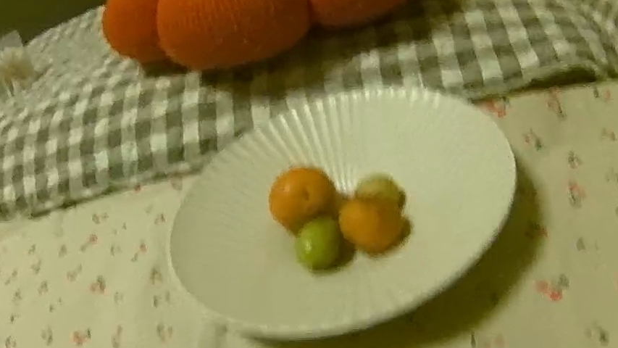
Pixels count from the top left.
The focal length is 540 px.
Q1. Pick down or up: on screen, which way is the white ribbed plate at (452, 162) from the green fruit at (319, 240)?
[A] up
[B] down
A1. A

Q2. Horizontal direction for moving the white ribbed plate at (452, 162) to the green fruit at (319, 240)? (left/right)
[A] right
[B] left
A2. B

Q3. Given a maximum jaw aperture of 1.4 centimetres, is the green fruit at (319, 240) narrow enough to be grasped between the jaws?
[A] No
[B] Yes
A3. A

